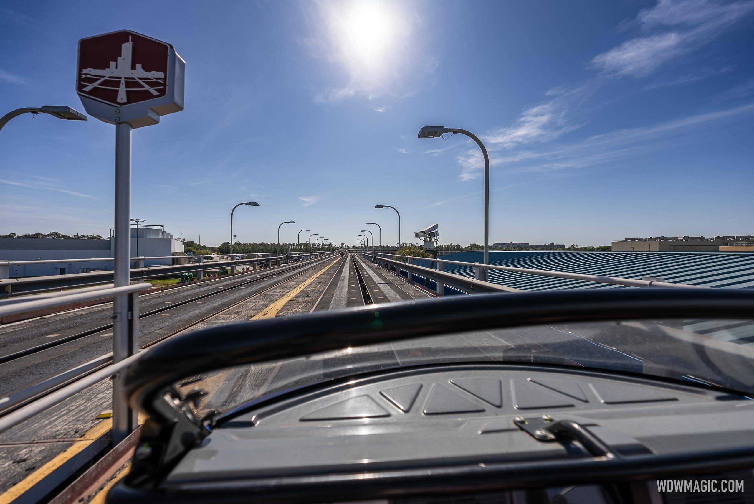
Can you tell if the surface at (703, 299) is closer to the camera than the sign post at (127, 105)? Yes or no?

Yes

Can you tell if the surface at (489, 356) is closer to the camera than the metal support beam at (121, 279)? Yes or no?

Yes

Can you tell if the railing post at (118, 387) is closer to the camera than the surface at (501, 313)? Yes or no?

No

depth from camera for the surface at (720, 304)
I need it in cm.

113.2

